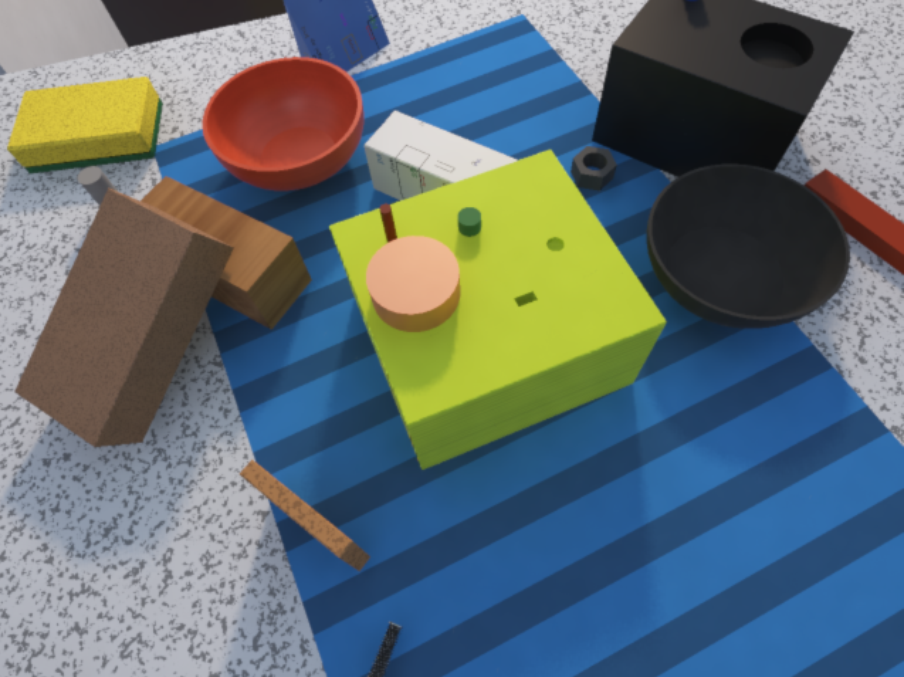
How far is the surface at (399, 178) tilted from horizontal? 90 degrees
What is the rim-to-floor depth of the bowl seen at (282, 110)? 39 mm
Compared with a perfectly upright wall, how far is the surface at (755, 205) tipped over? 31 degrees
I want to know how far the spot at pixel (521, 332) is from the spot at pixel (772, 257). 197 mm
